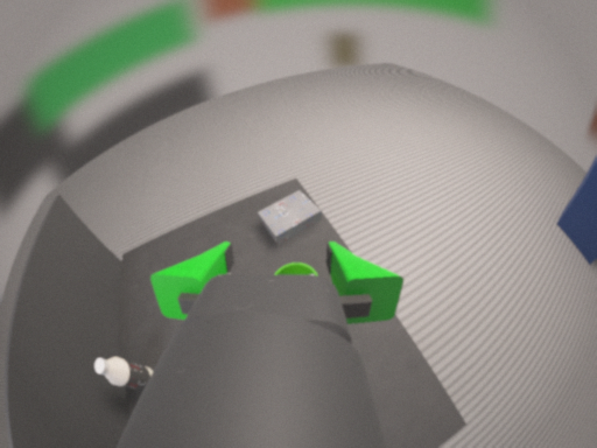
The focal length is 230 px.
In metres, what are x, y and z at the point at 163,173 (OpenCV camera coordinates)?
(-1.468, -0.553, 2.196)

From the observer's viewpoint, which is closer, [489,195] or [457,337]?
[457,337]

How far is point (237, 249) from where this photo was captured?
56.1 centimetres

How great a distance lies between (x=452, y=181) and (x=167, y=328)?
6.567ft

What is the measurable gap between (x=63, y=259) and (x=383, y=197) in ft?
5.510

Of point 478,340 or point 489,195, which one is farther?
point 489,195

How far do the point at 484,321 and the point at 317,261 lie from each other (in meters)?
1.097

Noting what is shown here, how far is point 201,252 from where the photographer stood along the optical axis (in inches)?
22.33

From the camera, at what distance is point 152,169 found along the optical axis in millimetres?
2315

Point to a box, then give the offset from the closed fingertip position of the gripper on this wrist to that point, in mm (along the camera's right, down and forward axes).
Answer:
[289, 216], offset (-8, -38, 406)

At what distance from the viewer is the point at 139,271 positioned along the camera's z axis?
549 mm

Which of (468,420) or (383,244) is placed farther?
(383,244)

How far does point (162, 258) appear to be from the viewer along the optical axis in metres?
0.570

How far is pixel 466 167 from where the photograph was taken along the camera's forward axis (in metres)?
1.661

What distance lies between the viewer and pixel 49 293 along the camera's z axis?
0.269 m

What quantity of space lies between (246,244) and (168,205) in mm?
1605

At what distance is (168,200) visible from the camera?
185.7cm

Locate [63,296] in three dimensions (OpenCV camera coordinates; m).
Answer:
(-0.528, 0.164, 0.310)

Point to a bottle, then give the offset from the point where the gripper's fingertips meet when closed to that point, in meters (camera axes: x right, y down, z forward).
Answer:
[124,372], offset (-0.309, 0.255, 0.123)
